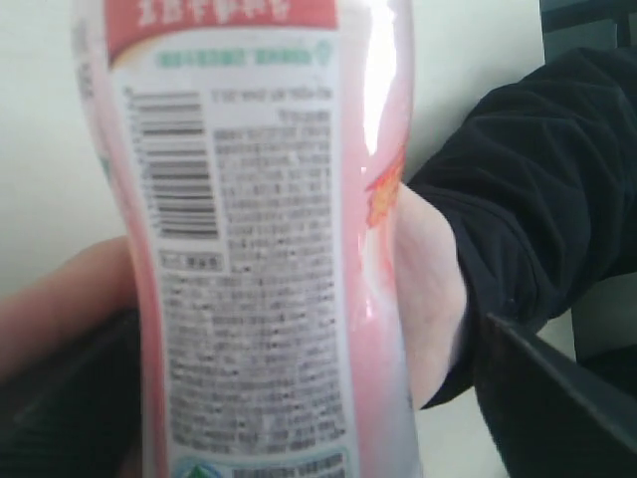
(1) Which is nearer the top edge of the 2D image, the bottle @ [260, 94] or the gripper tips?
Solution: The bottle @ [260, 94].
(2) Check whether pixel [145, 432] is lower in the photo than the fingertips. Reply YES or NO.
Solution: YES.
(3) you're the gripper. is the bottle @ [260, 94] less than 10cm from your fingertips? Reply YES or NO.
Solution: YES.
